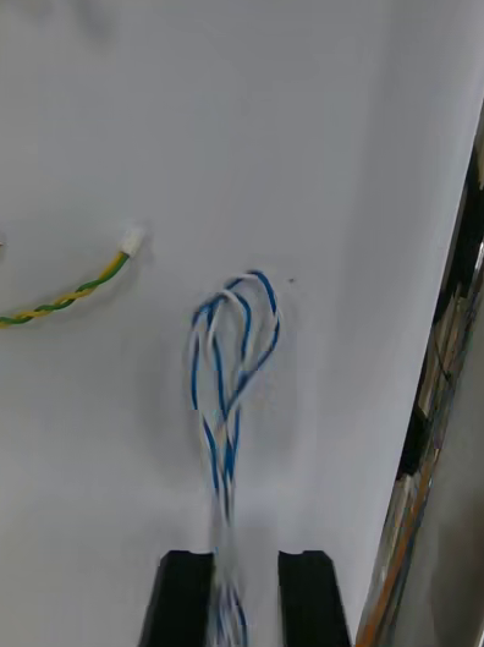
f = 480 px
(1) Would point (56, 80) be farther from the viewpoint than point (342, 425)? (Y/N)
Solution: N.
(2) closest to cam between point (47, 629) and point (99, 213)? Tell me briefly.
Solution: Point (99, 213) is nearer.
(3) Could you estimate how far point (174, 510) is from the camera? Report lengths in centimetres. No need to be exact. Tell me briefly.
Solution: I'd estimate 12cm.
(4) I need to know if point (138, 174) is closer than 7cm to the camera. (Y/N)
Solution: N.
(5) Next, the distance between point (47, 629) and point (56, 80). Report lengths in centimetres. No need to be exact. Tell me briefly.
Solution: Just about 14cm.
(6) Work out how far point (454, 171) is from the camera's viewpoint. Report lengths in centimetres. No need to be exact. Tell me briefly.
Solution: Its depth is about 11cm.
